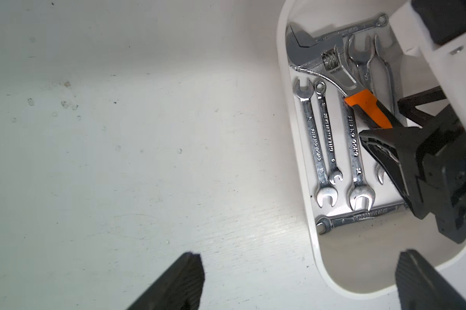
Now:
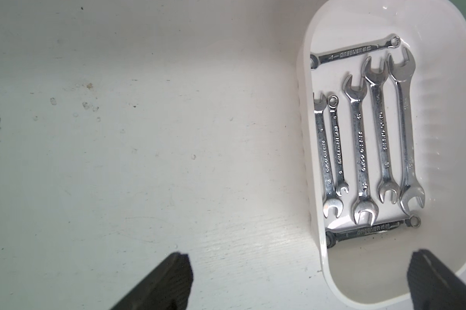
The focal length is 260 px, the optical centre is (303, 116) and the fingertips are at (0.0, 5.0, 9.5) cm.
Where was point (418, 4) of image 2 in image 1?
out of view
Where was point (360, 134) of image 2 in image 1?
[350, 118]
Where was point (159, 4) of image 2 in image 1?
out of view
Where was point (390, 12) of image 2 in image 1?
out of view
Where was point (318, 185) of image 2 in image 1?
[307, 176]
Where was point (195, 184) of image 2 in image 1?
[183, 179]
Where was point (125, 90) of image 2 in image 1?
[104, 86]
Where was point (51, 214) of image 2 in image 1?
[38, 216]
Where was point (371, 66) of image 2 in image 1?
[356, 47]
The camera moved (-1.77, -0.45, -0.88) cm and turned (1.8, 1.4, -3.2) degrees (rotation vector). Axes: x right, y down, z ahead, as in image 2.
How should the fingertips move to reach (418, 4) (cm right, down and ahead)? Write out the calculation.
In image 1: out of view, so can't triangulate
Estimated depth ≈ 23.4 cm
Right of the camera ≈ 10.4 cm
Down from the camera ≈ -9.4 cm
From the fingertips = (right, down, depth) - fingertips = (10.4, -9.4, 23.4) - (0.0, 5.0, 9.5) = (10.4, -14.4, 13.9) cm
Is that point where the fingertips would close? no
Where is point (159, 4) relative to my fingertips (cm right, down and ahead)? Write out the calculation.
In image 1: out of view, so can't triangulate
Estimated depth ≈ 22.5 cm
Right of the camera ≈ -12.5 cm
Down from the camera ≈ -9.1 cm
From the fingertips = (right, down, depth) - fingertips = (-12.5, -9.1, 22.5) - (0.0, 5.0, 9.5) = (-12.5, -14.1, 13.0) cm
Is that point where the fingertips would close? no
